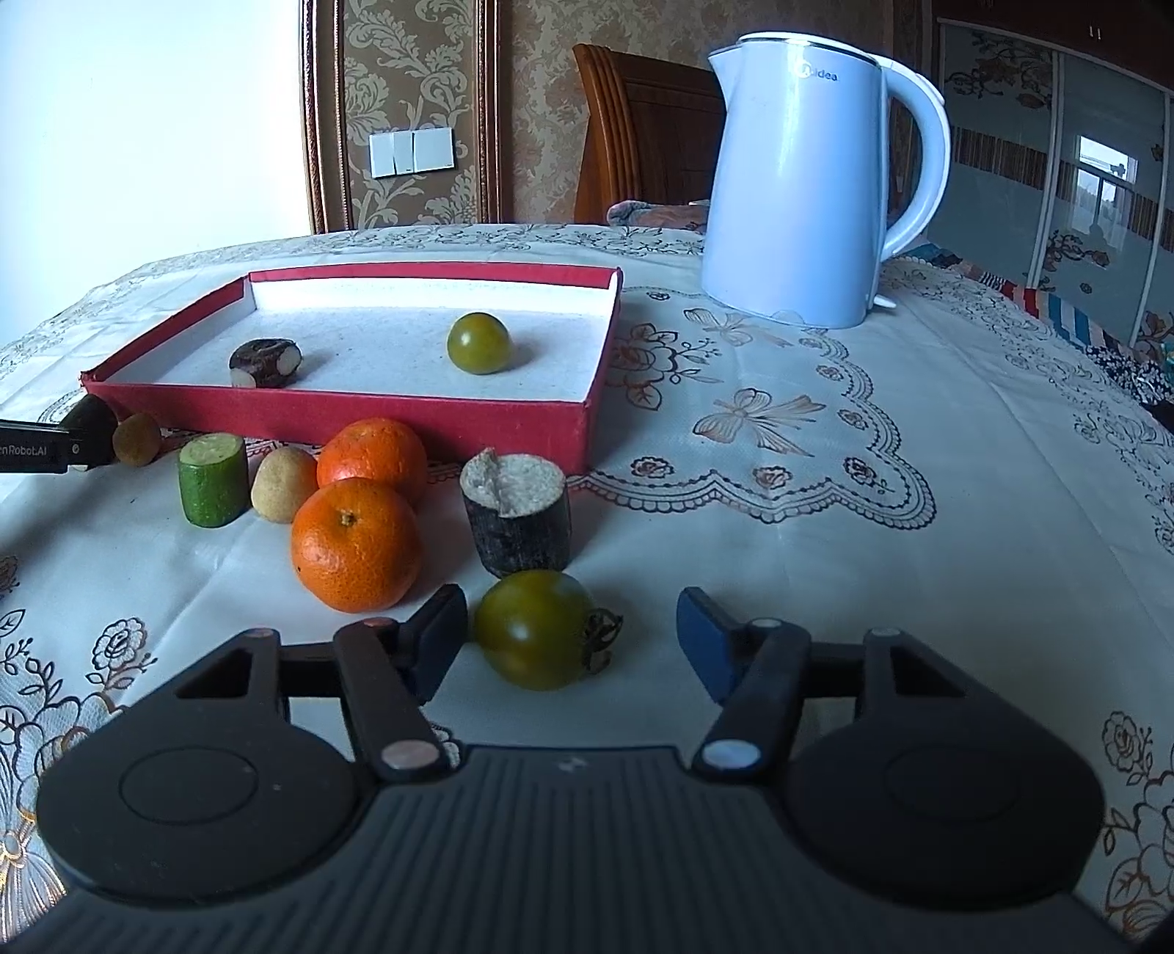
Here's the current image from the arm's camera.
Which of the dark green tomato at <536, 628> or the small green tomato at <479, 343> sits with a smaller gap to the image's upper border?
The small green tomato

Assuming the small green tomato at <479, 343> and the dark green tomato at <536, 628> were identical in real size, which would cover fewer pixels, the small green tomato at <479, 343> or the dark green tomato at <536, 628>?
The small green tomato

Which would a tape measure from the camera show a smaller reading for, the dark green tomato at <536, 628> or the small green tomato at <479, 343>?
The dark green tomato

